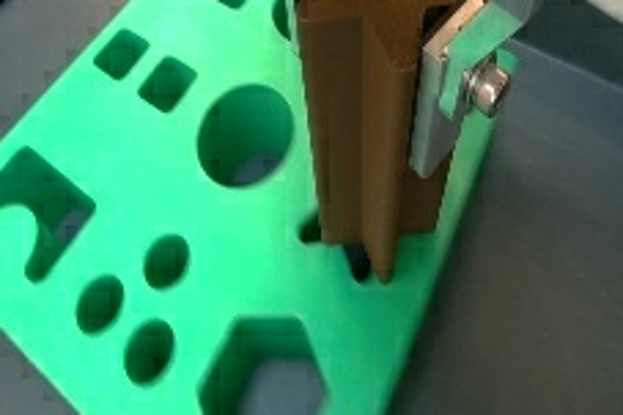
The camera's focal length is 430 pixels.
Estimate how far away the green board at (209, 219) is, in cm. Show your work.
Actual size ~ 22.7 cm
Edges: (52, 90), (397, 375)
Size in pixels = sqrt((397 - 52)**2 + (375 - 90)**2) = 447 px
Distance from the camera = focal length * actual size / size in pixels = 430 * 22.7 / 447 = 21.8 cm
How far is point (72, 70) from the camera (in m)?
0.254
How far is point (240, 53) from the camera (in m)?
0.254
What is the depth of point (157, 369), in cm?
20.6
